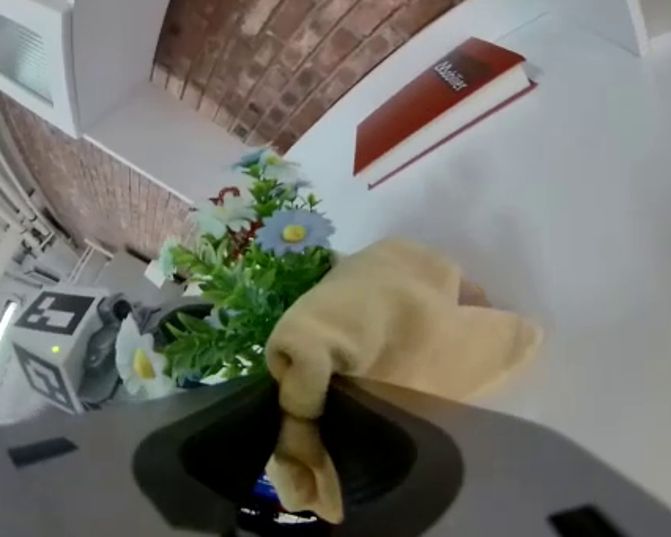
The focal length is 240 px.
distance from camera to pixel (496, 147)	0.207 m.
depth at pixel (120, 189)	0.969 m.
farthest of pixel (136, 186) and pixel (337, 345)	Pixel (136, 186).
